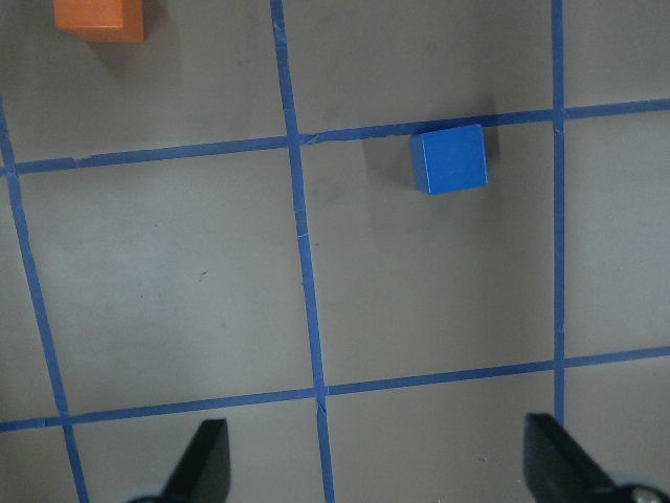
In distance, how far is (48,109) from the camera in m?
0.409

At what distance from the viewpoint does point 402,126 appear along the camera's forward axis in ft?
1.399

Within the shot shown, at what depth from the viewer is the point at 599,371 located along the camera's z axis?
0.488 metres

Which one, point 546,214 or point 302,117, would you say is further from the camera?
point 546,214

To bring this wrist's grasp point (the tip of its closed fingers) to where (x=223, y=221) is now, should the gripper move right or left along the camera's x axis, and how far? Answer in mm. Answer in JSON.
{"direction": "left", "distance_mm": 113}

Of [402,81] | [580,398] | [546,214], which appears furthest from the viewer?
[580,398]

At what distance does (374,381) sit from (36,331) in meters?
0.321

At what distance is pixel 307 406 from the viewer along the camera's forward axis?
47.9 centimetres

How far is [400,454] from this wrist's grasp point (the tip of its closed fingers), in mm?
370

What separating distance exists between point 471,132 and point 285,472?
0.372 m

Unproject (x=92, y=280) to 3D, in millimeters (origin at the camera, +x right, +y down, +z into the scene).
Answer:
(-222, 25, 441)

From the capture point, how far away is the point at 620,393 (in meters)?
0.495

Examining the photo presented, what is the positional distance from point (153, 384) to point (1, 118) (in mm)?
268

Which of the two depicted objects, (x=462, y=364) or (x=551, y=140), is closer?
(x=551, y=140)

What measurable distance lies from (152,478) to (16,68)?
1.299 feet

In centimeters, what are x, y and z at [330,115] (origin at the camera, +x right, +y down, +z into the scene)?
(-0.5, -11.9, 42.2)

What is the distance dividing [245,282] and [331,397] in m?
0.143

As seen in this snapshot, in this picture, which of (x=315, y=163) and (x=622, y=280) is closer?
(x=315, y=163)

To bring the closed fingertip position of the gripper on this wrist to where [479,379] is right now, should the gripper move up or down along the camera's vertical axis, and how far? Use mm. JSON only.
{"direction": "down", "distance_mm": 68}

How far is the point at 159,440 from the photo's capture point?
47.7 centimetres

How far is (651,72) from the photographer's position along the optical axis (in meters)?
0.428

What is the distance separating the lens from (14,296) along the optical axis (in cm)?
44.0

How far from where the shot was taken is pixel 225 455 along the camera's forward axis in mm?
142

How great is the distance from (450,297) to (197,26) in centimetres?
32.6

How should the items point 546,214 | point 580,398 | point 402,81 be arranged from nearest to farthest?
point 402,81 < point 546,214 < point 580,398

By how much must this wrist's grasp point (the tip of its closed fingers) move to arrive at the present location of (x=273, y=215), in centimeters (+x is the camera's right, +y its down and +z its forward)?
(-6.9, -9.2, 27.7)

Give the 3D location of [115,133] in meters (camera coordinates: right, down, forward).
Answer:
(-0.189, -0.102, 0.415)
